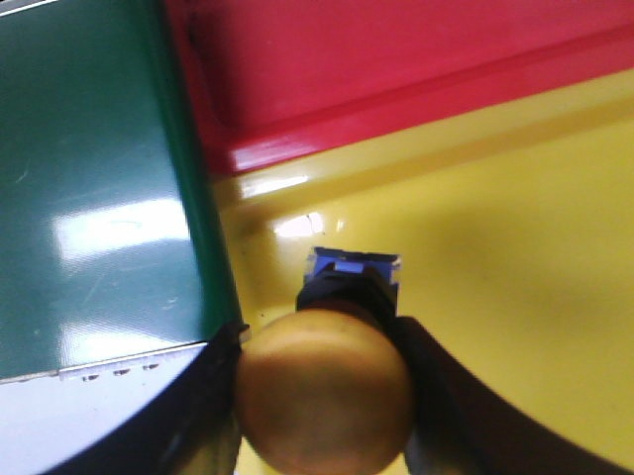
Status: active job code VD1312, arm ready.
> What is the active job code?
VD1312
> Measure the red tray at pixel (396, 50) to the yellow tray at pixel (515, 246), straight line.
about 12.3 cm
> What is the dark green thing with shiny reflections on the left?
It is a flat, glossy dark green panel or tray.
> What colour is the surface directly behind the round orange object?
Yellow
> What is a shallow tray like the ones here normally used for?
It is normally used for holding or sorting things.
> Tell me the distance from the viewpoint to the red tray at pixel (396, 50).
about 26.4 cm
> What's the z-distance of the yellow tray at pixel (515, 246) from the camera?
about 26.3 cm
